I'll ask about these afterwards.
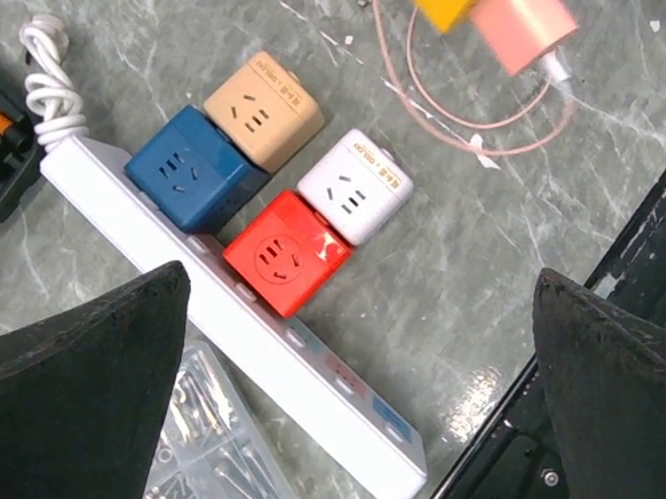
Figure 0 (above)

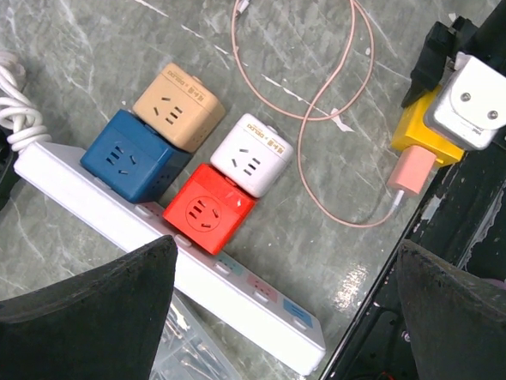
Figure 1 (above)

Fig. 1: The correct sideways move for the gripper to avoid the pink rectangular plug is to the left.
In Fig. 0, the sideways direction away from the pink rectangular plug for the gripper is left.
